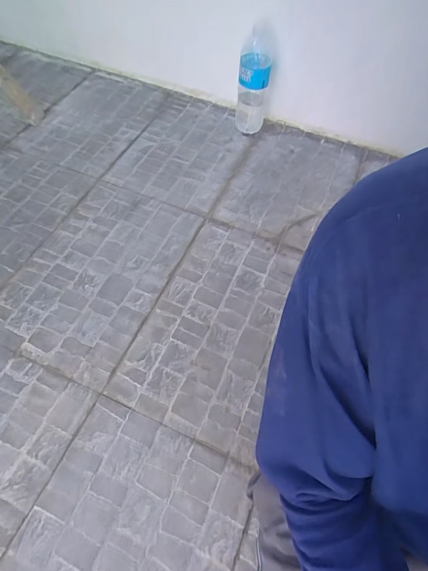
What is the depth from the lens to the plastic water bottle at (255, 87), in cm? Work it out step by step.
Edge pixels: (258, 26), (248, 135)
Actual size parallel to the image plane ≈ 28.5 cm
Apparent size = sqrt((258 - 248)^2 + (135 - 26)^2) = 109 px
Focal length ≈ 340 px
Distance from the camera = focal length * actual size / apparent size = 340 * 28.5 / 109 = 88.9 cm
